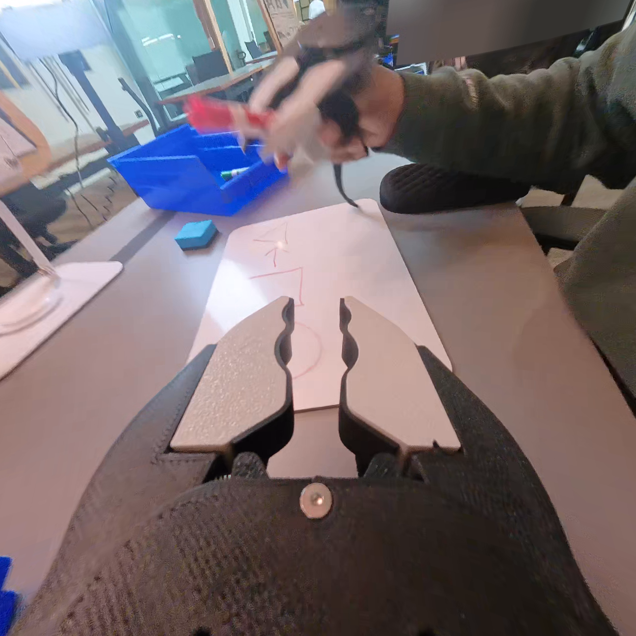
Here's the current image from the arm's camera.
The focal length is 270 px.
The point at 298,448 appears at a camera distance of 19 cm.
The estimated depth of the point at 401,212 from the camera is 36 cm.
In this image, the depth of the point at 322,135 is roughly 23 cm.
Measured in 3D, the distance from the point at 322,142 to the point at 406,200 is 16 cm.
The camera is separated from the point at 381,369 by 8 cm.
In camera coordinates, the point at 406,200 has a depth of 35 cm.
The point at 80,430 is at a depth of 23 cm.
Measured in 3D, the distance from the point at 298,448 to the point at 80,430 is 20 cm.
